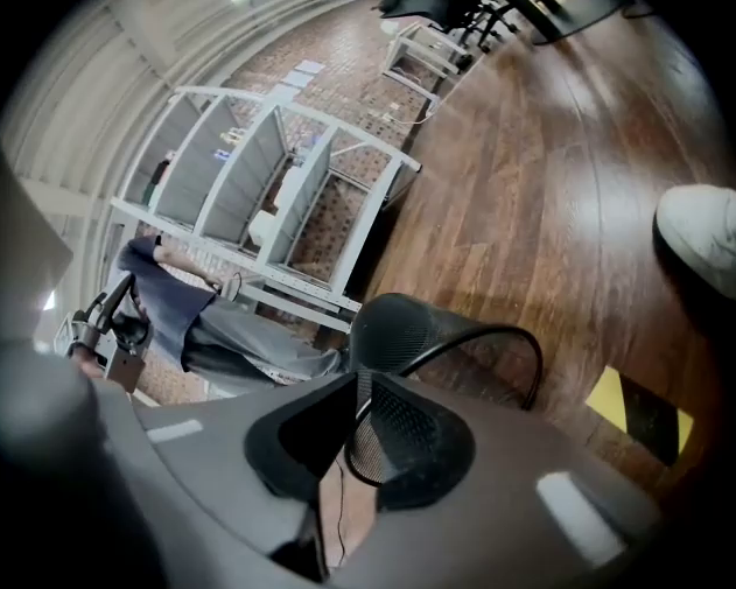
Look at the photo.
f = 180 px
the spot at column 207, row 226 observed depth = 72.0 centimeters
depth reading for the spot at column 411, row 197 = 90.8 centimeters
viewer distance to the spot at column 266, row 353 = 59.6 centimeters
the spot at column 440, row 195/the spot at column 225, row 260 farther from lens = The spot at column 225, row 260
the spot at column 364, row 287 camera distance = 107.6 centimeters
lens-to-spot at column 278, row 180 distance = 124.5 centimeters
